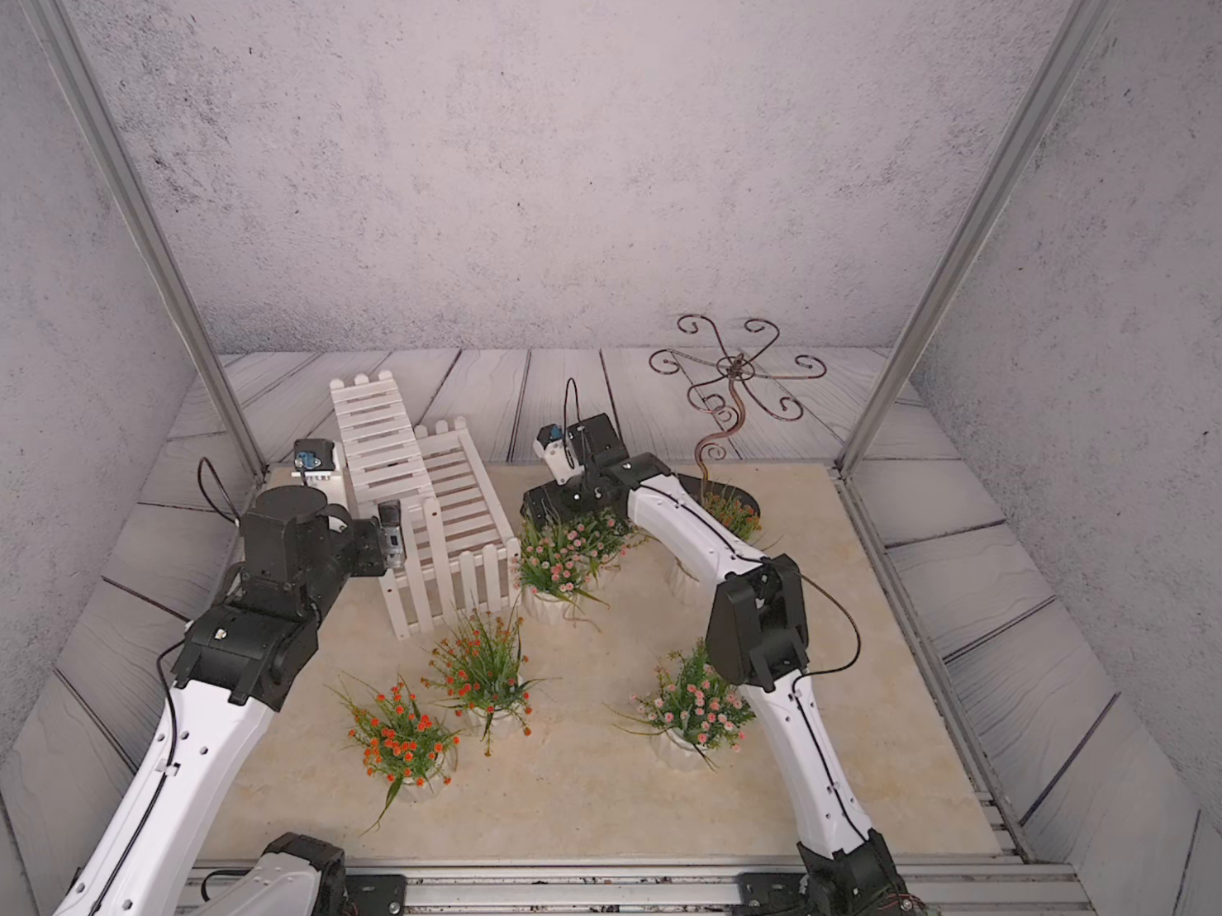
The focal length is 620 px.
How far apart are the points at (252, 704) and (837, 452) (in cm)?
118.0
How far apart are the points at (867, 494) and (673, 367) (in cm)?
58.4
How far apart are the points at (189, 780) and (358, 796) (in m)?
0.466
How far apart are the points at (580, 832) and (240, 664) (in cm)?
54.3
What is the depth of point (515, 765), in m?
0.863
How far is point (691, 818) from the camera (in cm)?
81.7
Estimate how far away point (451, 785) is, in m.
0.845
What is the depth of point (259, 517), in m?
0.484
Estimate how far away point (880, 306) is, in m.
1.014
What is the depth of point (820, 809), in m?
0.653
